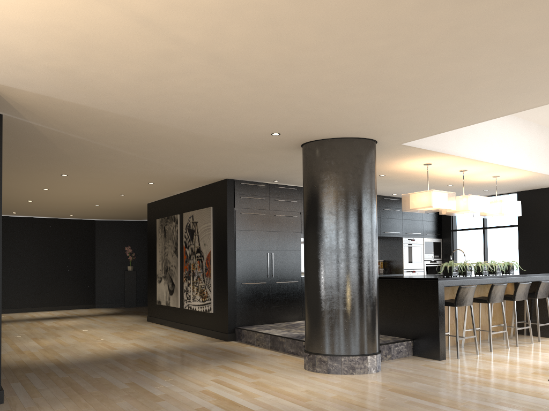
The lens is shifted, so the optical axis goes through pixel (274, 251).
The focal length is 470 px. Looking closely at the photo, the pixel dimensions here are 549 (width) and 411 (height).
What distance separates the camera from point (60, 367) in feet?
19.6

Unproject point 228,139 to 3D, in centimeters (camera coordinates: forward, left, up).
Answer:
(551, 54, 130)

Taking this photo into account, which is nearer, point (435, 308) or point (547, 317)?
point (435, 308)

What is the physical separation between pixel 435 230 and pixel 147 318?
7022 mm

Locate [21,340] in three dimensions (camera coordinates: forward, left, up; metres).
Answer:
(8.25, 4.41, -1.57)

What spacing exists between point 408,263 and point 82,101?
26.5 feet

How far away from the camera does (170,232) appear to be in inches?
385

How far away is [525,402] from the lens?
425 cm

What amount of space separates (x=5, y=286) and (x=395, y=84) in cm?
1284

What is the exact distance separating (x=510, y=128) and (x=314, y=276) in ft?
13.9

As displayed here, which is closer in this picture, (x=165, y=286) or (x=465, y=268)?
(x=465, y=268)

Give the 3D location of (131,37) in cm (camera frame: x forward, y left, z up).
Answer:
(304, 92, 137)

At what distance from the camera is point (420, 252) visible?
10.8 meters

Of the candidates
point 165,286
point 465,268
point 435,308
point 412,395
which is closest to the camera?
point 412,395

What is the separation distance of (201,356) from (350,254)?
8.66 ft

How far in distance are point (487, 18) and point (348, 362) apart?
3729 mm

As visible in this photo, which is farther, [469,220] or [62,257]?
[62,257]

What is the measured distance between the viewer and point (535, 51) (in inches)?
130

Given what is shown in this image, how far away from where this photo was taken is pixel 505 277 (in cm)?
709

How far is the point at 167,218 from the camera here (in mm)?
9958

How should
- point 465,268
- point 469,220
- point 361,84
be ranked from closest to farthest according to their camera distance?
point 361,84, point 465,268, point 469,220

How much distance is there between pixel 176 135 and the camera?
5.30m

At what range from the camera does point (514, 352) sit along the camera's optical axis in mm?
6628
